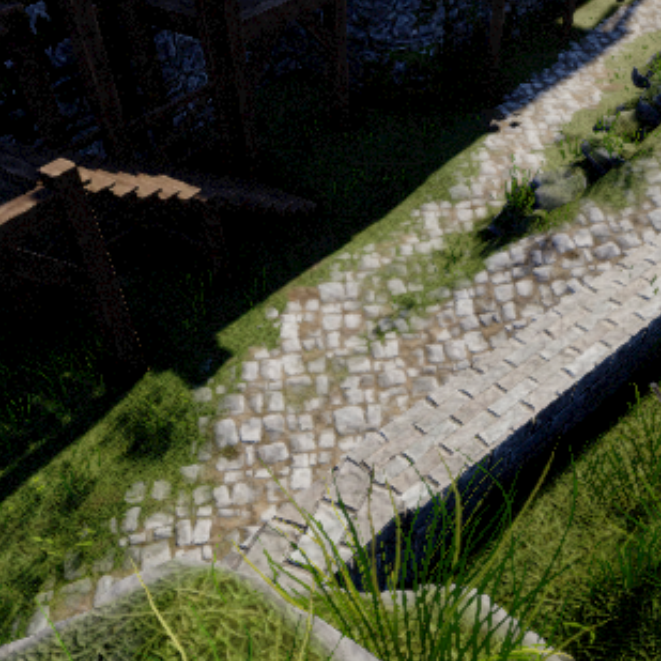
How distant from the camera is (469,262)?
465 inches

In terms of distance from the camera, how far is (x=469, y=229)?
1281 cm

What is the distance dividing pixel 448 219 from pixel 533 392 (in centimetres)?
983

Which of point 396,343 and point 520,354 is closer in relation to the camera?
point 520,354

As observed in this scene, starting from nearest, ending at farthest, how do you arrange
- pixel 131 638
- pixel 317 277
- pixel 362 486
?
pixel 131 638, pixel 362 486, pixel 317 277

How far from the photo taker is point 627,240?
1098 cm

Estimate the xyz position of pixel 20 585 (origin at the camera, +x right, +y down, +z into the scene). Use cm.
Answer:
(-356, 300, 814)

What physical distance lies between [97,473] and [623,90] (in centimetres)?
1495

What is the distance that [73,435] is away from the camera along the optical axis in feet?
31.5

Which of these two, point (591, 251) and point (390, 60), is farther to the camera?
point (390, 60)

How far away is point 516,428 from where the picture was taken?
3.53 meters

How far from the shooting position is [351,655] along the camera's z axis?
204cm

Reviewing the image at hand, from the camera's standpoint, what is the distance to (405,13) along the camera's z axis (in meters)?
16.2

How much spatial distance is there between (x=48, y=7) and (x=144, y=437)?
843cm

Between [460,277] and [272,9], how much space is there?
18.7 feet

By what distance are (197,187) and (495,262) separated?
4819 millimetres

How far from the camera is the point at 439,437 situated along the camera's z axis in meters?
3.52

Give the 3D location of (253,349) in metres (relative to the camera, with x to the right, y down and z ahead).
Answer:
(-1.10, 0.35, 10.60)

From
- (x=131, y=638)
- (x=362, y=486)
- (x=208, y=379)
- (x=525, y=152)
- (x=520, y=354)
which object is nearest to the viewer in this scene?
(x=131, y=638)

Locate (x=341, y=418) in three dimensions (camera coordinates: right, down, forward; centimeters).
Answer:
(19, 127, 959)

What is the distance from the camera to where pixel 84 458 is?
907 centimetres

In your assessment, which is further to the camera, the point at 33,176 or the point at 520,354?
the point at 33,176

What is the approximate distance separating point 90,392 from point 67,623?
8.23 metres
